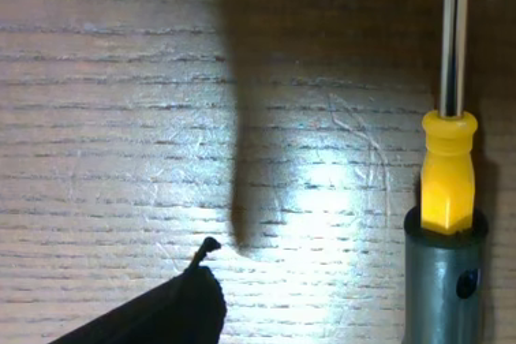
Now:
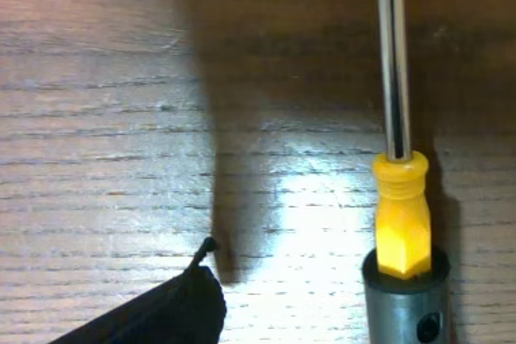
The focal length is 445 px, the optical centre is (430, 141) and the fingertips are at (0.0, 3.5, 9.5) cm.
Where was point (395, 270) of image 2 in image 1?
[438, 226]
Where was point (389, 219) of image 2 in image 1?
[436, 174]
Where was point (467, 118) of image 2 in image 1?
[513, 82]
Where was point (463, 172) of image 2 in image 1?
[504, 136]
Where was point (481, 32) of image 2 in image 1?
out of view
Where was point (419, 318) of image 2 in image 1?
[460, 273]
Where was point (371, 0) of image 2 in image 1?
out of view
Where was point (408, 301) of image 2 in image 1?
[450, 255]
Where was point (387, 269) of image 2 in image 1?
[430, 225]
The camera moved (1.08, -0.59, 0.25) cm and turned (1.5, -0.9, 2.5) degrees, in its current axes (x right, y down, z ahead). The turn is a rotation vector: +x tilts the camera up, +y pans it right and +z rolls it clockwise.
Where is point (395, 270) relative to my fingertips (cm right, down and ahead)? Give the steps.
Match in image 1: (438, 226)
Lens distortion: small
Corrected for the turn = (438, 226) rotated by (-1.5, 0.9, -2.5) degrees = (449, 238)
Disparity in x = 449 - 395 = 54 px
Pixels from centre = 449 - 430 = 19 px
Depth = (focal length * move right - pixels from centre * move ahead) / disparity = (445 * 1.08 - 19 * 0.25) / 54 = (480.6 - 4.75) / 54 = 475.85 / 54 = 8.8 cm
Right of the camera = (x - centre x) * depth / focal length = (395 - 430) * 8.8 / 445 = -0.7 cm
Down from the camera = (y - centre y) * depth / focal length = (270 - 141) * 8.8 / 445 = 2.6 cm
From the fingertips = (right, down, depth) - fingertips = (-0.7, 2.6, 8.8) - (0.0, 3.5, 9.5) = (-0.7, -0.9, -0.7) cm
Between the fingers? maybe
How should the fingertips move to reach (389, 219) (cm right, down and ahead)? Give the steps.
Match in image 1: (436, 174)
Lens distortion: small
Corrected for the turn = (436, 174) rotated by (-1.5, 0.9, -2.5) degrees = (445, 185)
Disparity in x = 445 - 389 = 56 px
Pixels from centre = 445 - 430 = 15 px
Depth = (focal length * move right - pixels from centre * move ahead) / disparity = (445 * 1.08 - 15 * 0.25) / 56 = (480.6 - 3.75) / 56 = 476.85 / 56 = 8.5 cm
Right of the camera = (x - centre x) * depth / focal length = (389 - 430) * 8.5 / 445 = -0.8 cm
Down from the camera = (y - centre y) * depth / focal length = (219 - 141) * 8.5 / 445 = 1.5 cm
From the fingertips = (right, down, depth) - fingertips = (-0.8, 1.5, 8.5) - (0.0, 3.5, 9.5) = (-0.8, -2.0, -1.0) cm
Between the fingers? no
